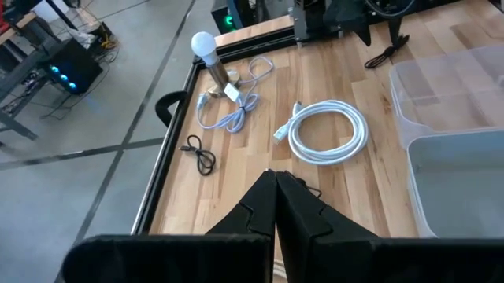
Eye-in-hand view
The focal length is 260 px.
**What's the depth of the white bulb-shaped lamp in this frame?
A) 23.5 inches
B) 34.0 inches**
A

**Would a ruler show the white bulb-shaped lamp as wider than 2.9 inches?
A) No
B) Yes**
A

